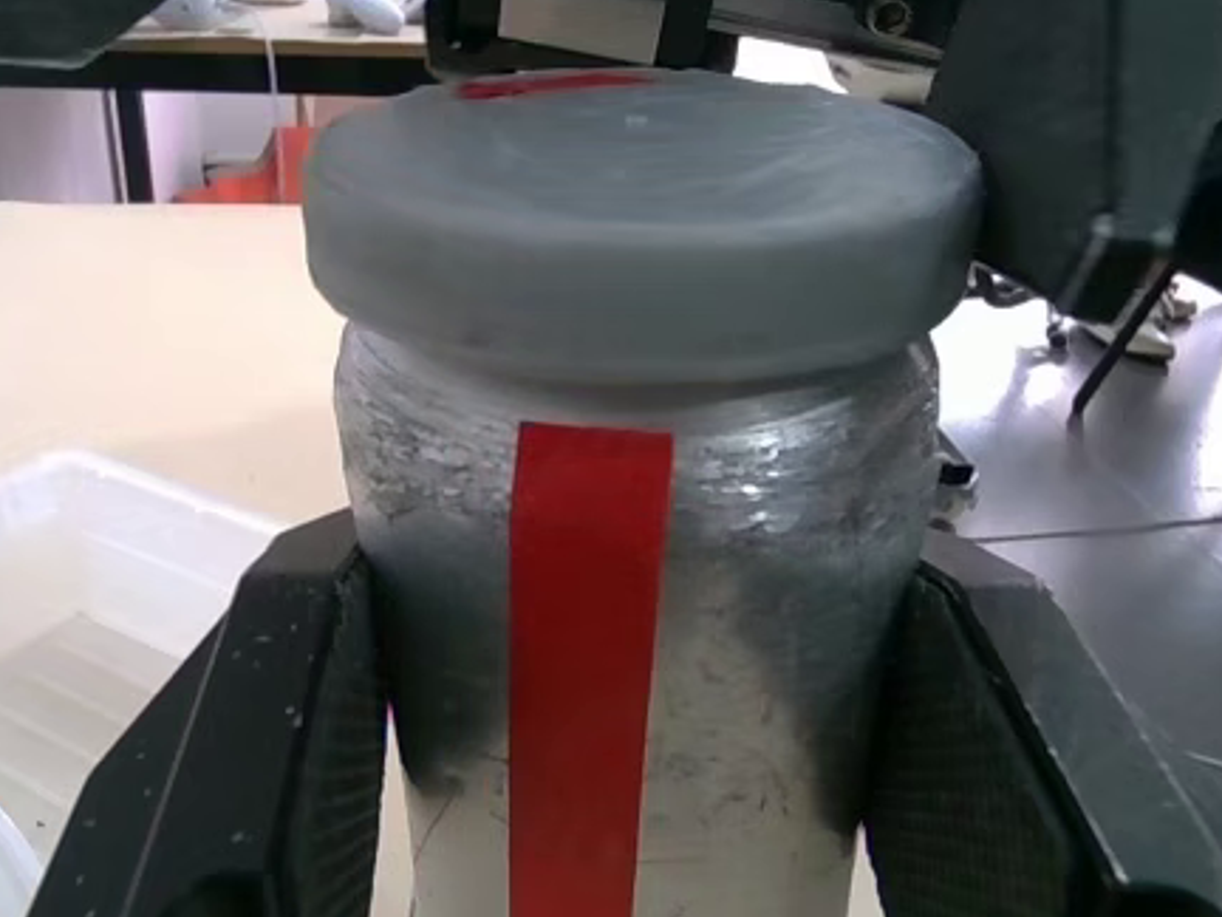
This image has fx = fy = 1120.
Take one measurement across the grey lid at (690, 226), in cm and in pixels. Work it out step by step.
Actual size ~ 4.3 cm
Opposite edges: (306, 226), (974, 226)
Size in the image = 974 - 306 = 668 px
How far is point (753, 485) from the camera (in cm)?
6.9
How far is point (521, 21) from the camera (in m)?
0.135
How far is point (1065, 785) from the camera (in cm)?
6.1
